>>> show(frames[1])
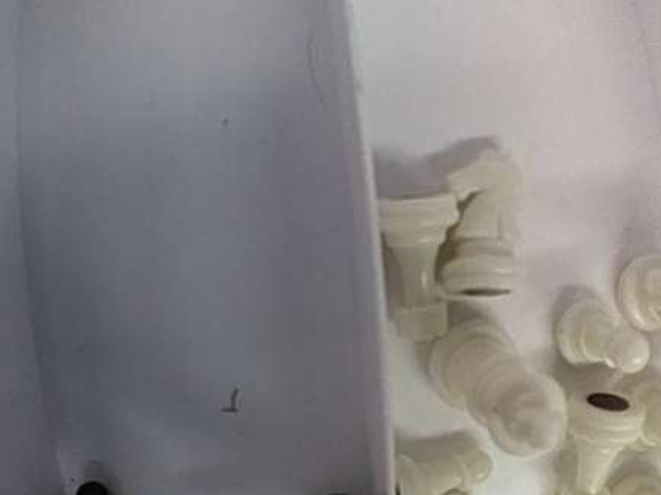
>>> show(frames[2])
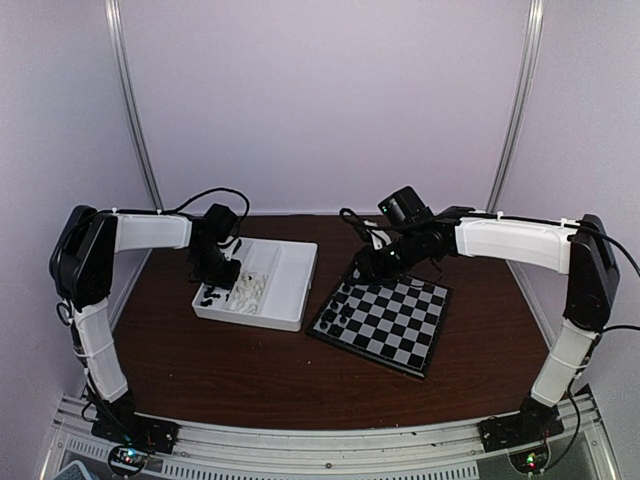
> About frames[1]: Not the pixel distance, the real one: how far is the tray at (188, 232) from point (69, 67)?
2.0in.
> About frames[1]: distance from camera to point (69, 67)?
4.2in.
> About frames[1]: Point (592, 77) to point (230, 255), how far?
3.7in.
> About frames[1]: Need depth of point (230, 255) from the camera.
4.3in.
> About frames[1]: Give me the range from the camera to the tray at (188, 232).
4.2in.
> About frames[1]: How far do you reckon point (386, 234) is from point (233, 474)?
2.5in.
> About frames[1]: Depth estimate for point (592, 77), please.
4.3in.
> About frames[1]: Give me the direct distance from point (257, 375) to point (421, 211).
1.9in.
